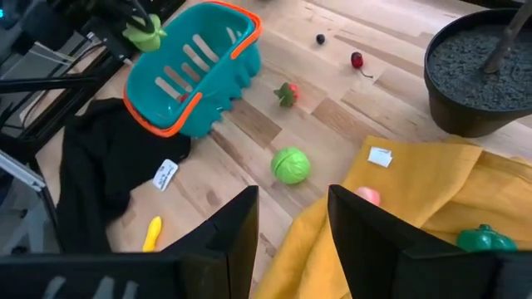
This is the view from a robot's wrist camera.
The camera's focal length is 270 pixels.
- The distance from the gripper fingertips to the dark berry @ (320, 37) is what?
- 16.3 inches.
- How far is the green pepper laterally from where the fingertips are?
- Right by 7.4 inches.
- Looking at this frame, how far are the fingertips from the green round vegetable @ (291, 163)?
- 9.6 inches.
- Advance the TCP 9.6 inches along its approach direction: would it remain short of the green pepper? Return a boolean.
- False
